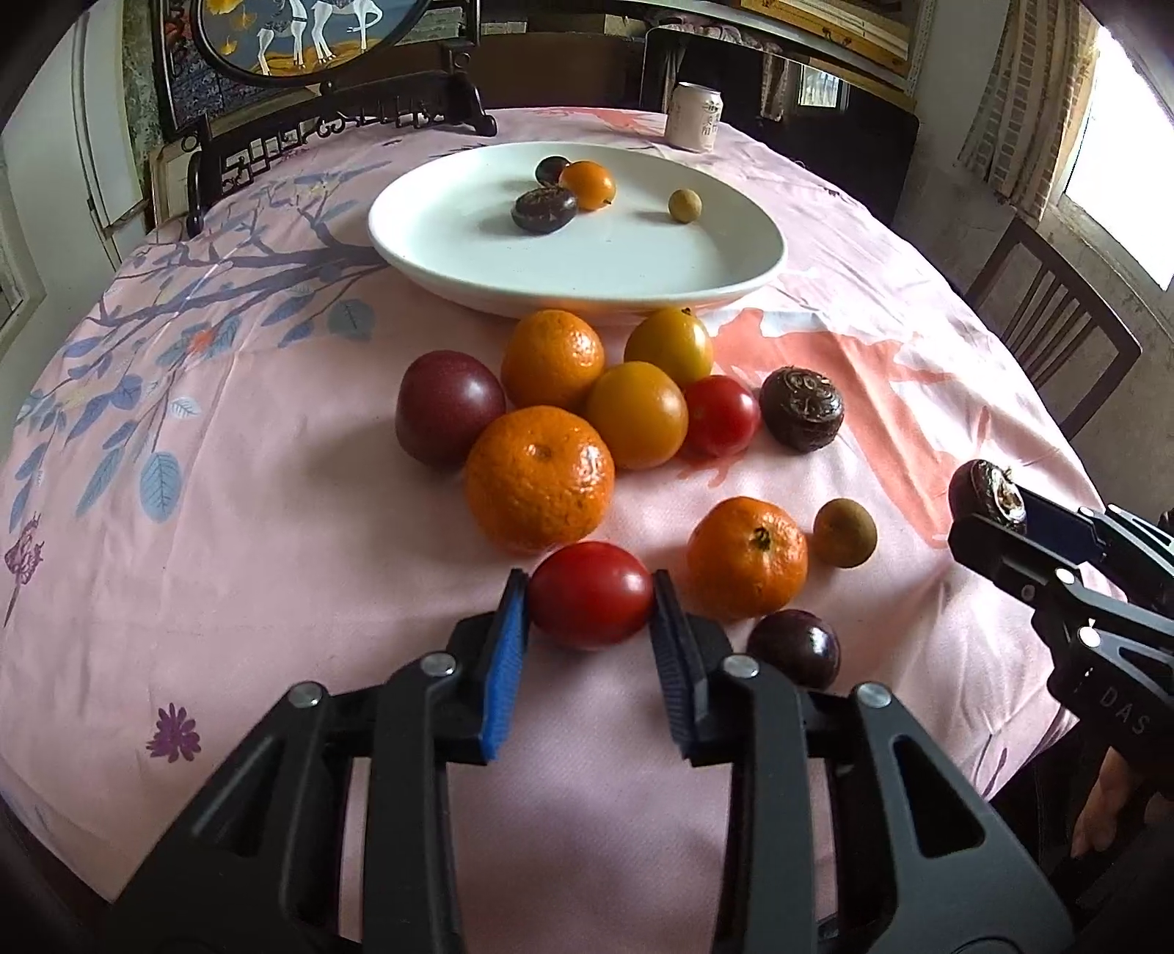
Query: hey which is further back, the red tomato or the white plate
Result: white plate
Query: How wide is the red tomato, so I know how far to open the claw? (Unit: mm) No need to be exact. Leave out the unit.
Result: 31
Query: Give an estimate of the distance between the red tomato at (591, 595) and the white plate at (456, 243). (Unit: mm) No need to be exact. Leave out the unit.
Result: 229
